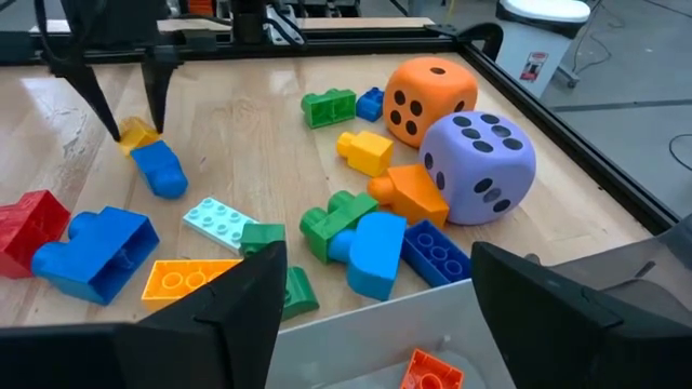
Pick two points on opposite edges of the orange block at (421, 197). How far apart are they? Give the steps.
Real span ≈ 6.9 cm
Edge pixels: (385, 174), (447, 215)
Span in pixels = √((447 - 385)² + (215 - 174)²) = 74 px
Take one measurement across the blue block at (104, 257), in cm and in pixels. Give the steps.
Real span ≈ 5.9 cm
Edge pixels: (69, 228), (129, 277)
Span in pixels = √((129 - 69)² + (277 - 228)²) = 77 px
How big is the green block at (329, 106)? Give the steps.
Real span ≈ 6.7 cm
Edge pixels: (304, 113), (355, 100)
Span in pixels = √((355 - 304)² + (113 - 100)²) = 53 px
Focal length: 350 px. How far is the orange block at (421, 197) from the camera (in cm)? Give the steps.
Depth = focal length · real span / span in pixels = 350 · 6.9 / 74 = 32.6 cm
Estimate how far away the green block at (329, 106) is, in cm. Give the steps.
Depth = focal length · real span / span in pixels = 350 · 6.7 / 53 = 44.2 cm
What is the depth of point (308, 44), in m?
0.563
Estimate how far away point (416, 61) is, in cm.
39.8
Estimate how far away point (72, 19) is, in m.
0.294
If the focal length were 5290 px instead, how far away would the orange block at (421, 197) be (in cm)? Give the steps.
Depth = focal length · real span / span in pixels = 5290 · 6.9 / 74 = 493.3 cm
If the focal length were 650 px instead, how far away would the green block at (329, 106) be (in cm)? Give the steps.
Depth = focal length · real span / span in pixels = 650 · 6.7 / 53 = 82.2 cm
